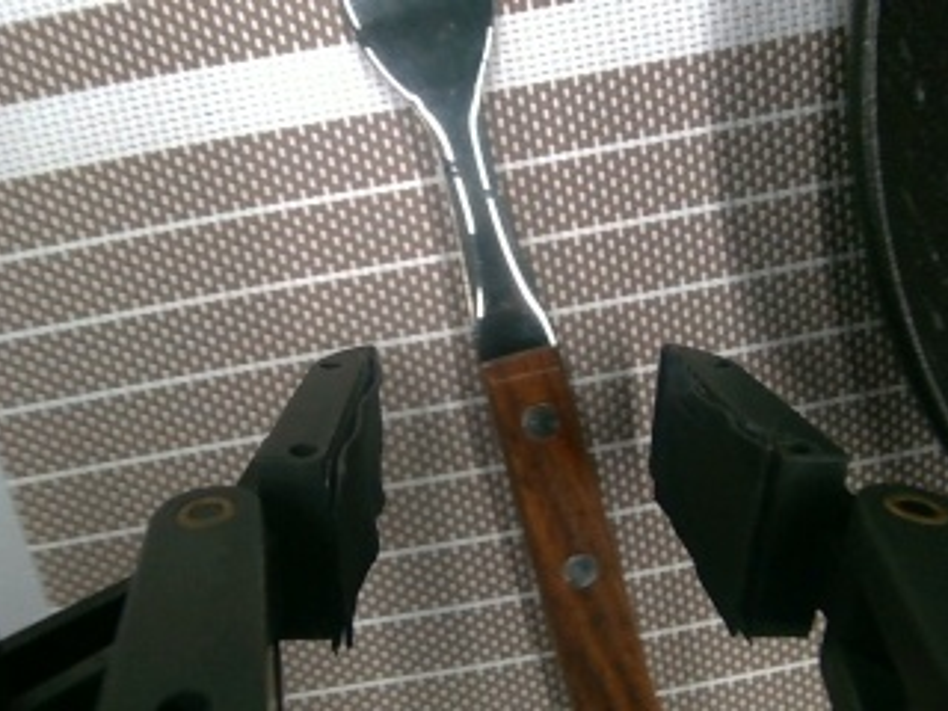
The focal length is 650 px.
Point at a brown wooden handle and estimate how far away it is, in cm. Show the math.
Location: (573, 549)
Edge pixels: (528, 546), (605, 525)
Size in pixels = √((605 − 528)² + (546 − 525)²) = 80 px
Real size ≈ 1.3 cm
Distance from the camera = focal length × real size ÷ size in pixels = 650 × 1.3 ÷ 80 = 10.6 cm
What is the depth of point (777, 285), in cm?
11.2
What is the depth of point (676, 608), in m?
0.124
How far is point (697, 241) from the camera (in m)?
0.110
